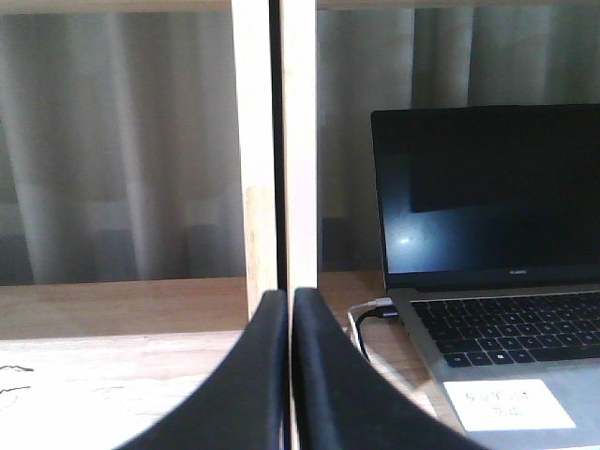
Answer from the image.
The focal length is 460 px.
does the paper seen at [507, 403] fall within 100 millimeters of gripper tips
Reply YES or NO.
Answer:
NO
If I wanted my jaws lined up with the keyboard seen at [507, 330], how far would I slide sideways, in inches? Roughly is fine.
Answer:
8 inches right
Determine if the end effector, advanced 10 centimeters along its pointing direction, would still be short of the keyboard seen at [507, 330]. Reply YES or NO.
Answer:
YES
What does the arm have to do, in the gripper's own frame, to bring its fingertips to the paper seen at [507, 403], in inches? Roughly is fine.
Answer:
7 inches right; 8 inches down; 7 inches forward
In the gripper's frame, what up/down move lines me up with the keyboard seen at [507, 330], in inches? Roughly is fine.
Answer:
8 inches down
